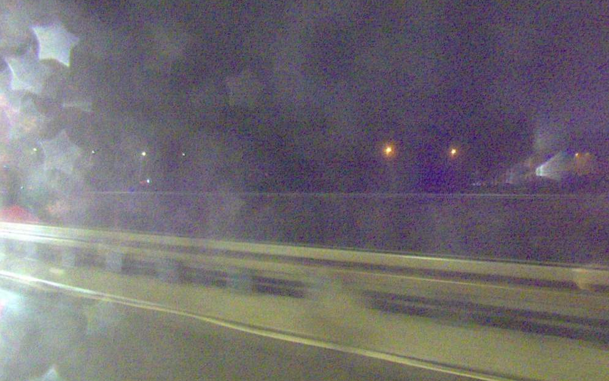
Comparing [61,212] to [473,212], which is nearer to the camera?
[473,212]

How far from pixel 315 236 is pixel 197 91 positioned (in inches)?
307

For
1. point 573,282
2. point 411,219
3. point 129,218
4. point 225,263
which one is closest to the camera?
point 573,282

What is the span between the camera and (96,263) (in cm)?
1030

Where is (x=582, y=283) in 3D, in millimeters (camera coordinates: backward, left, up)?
(-5046, -2119, -697)

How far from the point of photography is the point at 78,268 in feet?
32.0

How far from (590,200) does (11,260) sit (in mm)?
9700

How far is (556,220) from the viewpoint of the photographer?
8.04 meters

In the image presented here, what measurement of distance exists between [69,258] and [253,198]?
334cm

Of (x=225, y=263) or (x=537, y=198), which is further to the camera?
(x=537, y=198)

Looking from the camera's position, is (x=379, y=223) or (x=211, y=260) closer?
(x=211, y=260)

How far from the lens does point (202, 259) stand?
7.54 m

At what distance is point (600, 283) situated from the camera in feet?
16.2

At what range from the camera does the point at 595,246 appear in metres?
7.82

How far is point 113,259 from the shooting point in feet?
35.1

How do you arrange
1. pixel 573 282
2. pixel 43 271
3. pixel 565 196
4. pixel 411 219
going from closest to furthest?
pixel 573 282 → pixel 565 196 → pixel 411 219 → pixel 43 271

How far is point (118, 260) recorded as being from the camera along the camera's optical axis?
9098mm

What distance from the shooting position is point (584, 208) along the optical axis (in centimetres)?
781

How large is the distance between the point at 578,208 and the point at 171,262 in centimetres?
510

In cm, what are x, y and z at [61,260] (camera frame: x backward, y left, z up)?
(-1078, 446, -125)

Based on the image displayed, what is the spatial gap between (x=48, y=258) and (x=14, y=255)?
1.13 m

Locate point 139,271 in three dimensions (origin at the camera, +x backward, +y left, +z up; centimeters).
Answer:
(-954, 264, -125)

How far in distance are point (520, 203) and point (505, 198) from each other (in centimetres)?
18
